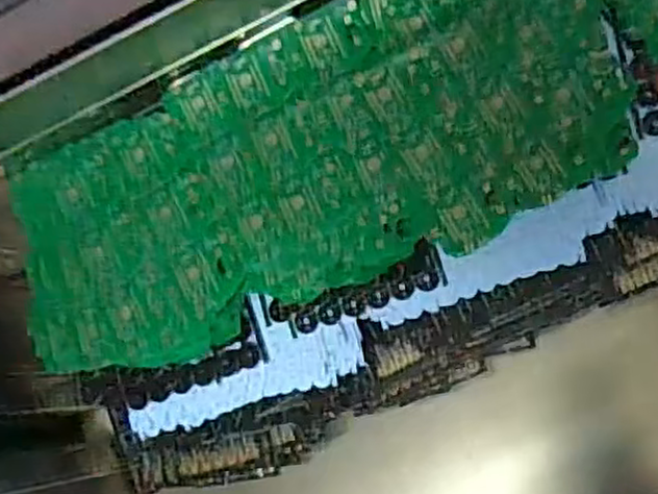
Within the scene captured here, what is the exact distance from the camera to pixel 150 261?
0.527 metres

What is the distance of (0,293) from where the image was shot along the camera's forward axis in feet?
2.145

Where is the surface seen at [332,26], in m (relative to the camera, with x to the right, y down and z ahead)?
(0.006, -0.140, 0.505)

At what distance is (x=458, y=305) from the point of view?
541mm

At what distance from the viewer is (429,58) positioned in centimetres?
48.0

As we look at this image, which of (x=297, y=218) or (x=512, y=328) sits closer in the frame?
(x=297, y=218)

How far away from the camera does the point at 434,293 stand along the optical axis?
53.3 cm

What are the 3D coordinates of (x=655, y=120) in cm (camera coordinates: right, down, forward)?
(22.3, -8.7, 49.0)

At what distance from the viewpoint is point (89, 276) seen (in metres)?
0.539

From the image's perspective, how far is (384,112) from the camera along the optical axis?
0.483 m

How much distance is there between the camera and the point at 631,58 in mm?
501

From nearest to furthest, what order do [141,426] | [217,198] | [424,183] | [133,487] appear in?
[424,183]
[217,198]
[141,426]
[133,487]

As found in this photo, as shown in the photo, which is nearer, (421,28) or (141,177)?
(421,28)

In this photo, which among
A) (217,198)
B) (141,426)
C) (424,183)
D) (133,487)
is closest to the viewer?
(424,183)

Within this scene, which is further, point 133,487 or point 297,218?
point 133,487

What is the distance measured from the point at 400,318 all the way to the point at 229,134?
17.1cm

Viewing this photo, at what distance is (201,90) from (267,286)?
13.7cm

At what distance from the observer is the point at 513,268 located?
0.525 metres

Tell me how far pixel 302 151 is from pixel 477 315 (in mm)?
175

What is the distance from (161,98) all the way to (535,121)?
0.253m

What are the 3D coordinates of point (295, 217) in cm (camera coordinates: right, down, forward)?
(-2.0, -1.8, 49.5)

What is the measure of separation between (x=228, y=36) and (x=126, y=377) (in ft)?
0.851

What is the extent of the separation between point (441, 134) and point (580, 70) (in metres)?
0.093
